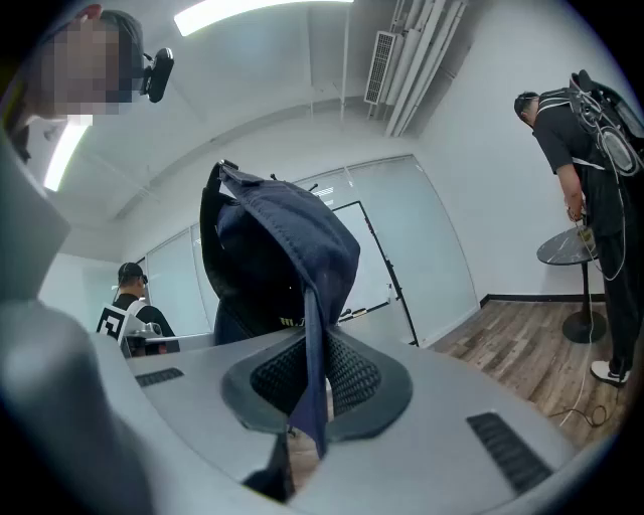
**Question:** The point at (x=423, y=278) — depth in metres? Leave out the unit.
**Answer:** 1.52

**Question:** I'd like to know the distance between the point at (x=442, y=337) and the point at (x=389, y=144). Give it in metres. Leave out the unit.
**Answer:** 2.61

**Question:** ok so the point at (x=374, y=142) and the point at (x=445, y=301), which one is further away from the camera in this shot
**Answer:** point at (x=374, y=142)

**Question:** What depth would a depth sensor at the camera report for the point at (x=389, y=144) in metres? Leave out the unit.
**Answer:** 1.78

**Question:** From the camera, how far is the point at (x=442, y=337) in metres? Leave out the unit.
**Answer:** 1.38

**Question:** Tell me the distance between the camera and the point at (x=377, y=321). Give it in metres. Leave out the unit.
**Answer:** 1.42

